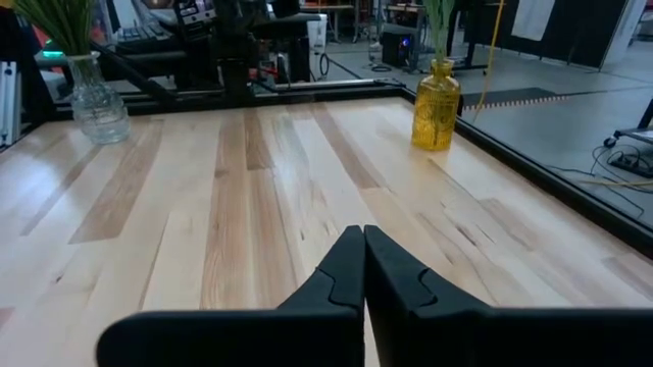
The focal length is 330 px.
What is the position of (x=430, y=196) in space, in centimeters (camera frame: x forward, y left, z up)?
(38.7, -11.7, -1.3)

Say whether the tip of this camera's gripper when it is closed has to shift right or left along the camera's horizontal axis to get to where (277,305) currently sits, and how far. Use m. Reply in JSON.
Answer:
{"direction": "left", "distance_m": 0.052}

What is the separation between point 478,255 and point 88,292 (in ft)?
1.103

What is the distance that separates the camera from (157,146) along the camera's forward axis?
18.63 inches

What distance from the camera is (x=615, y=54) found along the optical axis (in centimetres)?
462.7

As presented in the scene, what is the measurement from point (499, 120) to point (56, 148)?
306.3 centimetres

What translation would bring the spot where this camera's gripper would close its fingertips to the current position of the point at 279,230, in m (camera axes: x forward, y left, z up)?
(0.217, 0.062, -0.027)

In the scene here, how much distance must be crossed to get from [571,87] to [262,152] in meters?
4.512

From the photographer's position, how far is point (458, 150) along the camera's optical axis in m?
0.493

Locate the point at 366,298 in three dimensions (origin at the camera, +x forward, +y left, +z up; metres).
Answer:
(0.089, -0.010, -0.031)

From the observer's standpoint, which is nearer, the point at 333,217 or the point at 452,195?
the point at 333,217

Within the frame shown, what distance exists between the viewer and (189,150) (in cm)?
46.7

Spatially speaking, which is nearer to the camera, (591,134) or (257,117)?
(257,117)

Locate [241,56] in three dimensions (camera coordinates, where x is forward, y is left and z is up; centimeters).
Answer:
(63.9, 17.6, 25.2)

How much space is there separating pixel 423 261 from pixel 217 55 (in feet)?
1.807

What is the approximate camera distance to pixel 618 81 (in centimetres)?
397.2

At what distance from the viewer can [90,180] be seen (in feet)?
1.283

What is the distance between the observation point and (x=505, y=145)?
0.482m

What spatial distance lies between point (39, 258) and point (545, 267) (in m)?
0.453

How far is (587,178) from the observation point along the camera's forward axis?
6.744 ft

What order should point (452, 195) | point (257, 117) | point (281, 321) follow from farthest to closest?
point (257, 117), point (452, 195), point (281, 321)

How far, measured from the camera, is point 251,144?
1.604ft

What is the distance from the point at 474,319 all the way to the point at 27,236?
0.410 m

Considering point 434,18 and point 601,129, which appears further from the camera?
point 601,129

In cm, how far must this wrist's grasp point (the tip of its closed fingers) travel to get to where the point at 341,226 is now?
22.8

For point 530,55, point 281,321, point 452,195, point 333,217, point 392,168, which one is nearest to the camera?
point 281,321

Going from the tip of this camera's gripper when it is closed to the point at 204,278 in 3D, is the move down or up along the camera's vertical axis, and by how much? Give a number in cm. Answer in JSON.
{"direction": "down", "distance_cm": 6.0}
